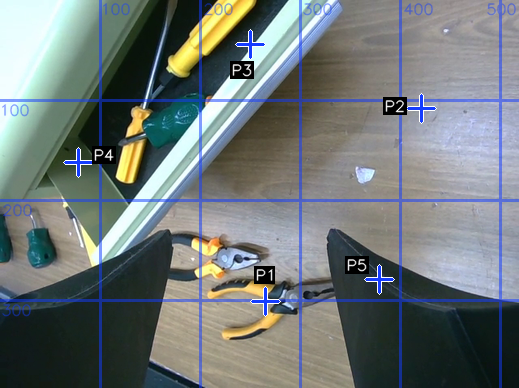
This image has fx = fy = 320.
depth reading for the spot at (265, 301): 34.1 centimeters
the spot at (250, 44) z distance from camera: 22.7 centimeters
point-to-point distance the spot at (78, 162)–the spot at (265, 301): 23.1 centimeters
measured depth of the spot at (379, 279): 8.7 centimeters
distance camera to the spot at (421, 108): 25.6 centimeters
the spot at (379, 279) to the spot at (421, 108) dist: 21.8 centimeters
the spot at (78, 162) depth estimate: 29.4 centimeters
